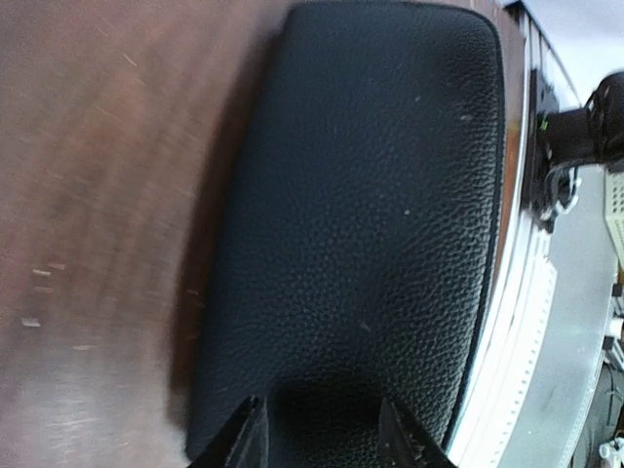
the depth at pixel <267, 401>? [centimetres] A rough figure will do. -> Somewhere near 11 centimetres.
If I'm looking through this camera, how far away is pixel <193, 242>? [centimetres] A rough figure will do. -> About 13 centimetres.
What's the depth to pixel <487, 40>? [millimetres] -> Maybe 105 millimetres.
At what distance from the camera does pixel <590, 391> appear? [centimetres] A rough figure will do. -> It's roughly 45 centimetres from the lens.
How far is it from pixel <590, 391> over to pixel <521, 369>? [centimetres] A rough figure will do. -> I get 42 centimetres.
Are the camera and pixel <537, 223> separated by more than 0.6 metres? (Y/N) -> N
